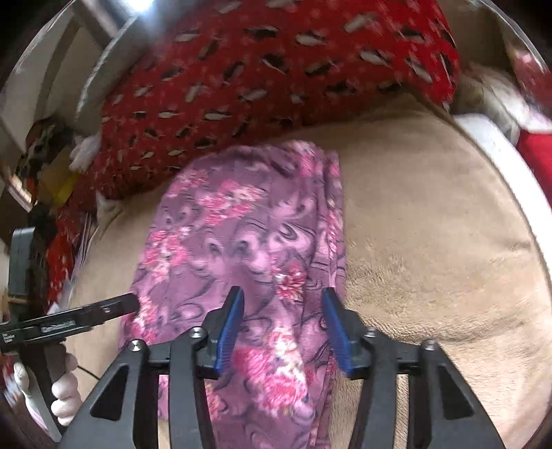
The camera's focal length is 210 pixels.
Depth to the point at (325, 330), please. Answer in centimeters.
11.5
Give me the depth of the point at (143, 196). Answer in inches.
18.1
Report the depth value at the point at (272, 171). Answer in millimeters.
197
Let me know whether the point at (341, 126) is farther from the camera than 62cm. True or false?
False.
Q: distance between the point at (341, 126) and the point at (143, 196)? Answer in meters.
0.484
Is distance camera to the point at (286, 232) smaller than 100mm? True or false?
False.
